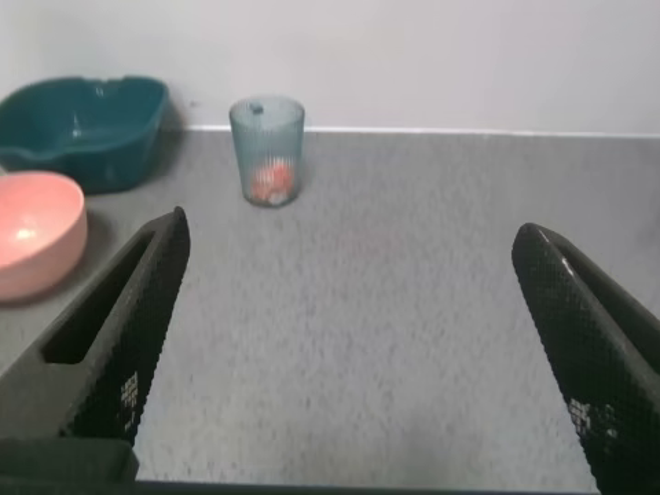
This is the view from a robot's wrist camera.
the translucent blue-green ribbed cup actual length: 13 cm
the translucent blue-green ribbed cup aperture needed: 7 cm
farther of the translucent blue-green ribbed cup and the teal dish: The teal dish
